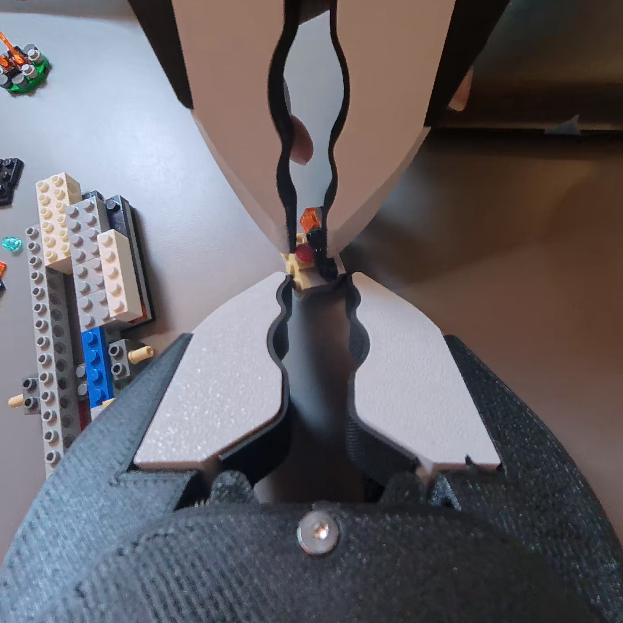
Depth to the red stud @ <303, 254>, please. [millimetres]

135

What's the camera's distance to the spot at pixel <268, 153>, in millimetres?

97

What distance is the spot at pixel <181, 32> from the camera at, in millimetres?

80

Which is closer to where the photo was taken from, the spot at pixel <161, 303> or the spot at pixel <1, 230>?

spot at pixel <161, 303>

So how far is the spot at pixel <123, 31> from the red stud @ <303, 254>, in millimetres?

204

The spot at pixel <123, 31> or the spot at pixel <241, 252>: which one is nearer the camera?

spot at pixel <241, 252>

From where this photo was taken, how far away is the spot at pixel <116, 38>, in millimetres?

209

